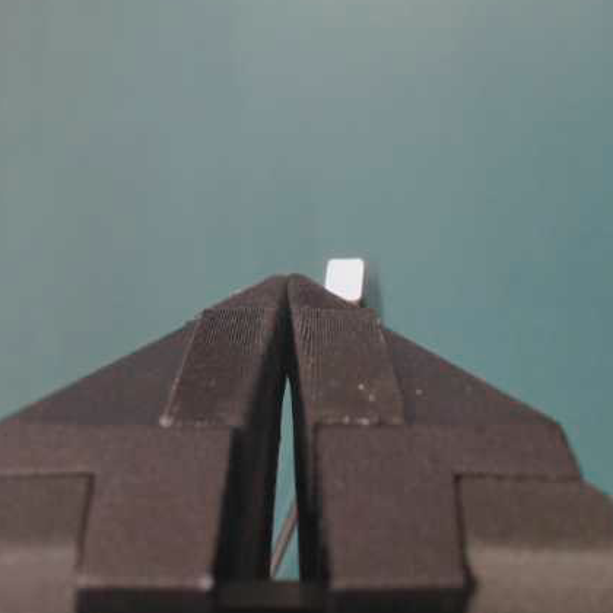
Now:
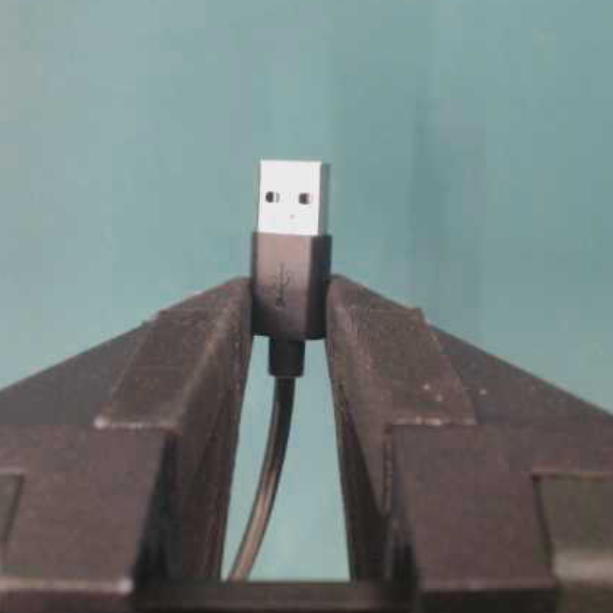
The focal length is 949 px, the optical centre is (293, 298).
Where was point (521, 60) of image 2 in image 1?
[451, 149]
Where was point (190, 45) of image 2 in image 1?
[242, 150]
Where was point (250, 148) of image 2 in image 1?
[281, 207]
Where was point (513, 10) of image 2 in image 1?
[442, 121]
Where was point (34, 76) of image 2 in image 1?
[146, 171]
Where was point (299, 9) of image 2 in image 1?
[309, 127]
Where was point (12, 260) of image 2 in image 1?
[127, 282]
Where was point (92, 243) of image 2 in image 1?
[180, 269]
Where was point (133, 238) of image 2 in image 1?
[206, 265]
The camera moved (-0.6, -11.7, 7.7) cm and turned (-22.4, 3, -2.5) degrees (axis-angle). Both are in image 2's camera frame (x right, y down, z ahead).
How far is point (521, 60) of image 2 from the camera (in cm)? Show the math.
Same point in image 1: (451, 149)
Lens distortion: small
With the camera's turn undone = (451, 149) rotated by (22.4, -3, 2.5) degrees = (436, -269)
Disparity in y = -269 - 60 = -329 px
Pixels from centre = -269 - 298 = -567 px
Depth = (focal length × move down - pixels from centre × move ahead) / disparity = (949 × (-11.7) - (-567) × 7.7) / (-329) = (-11103.3 - (-4365.9)) / (-329) = -6737.4 / (-329) = 20.5 cm
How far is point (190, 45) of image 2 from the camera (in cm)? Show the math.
Same point in image 1: (242, 150)
Lens distortion: small
With the camera's turn undone = (242, 150) rotated by (22.4, -3, 2.5) degrees = (196, -284)
Disparity in y = -284 - 45 = -329 px
Pixels from centre = -284 - 298 = -582 px
Depth = (focal length × move down - pixels from centre × move ahead) / disparity = (949 × (-11.7) - (-582) × 7.7) / (-329) = (-11103.3 - (-4481.4)) / (-329) = -6621.9 / (-329) = 20.1 cm
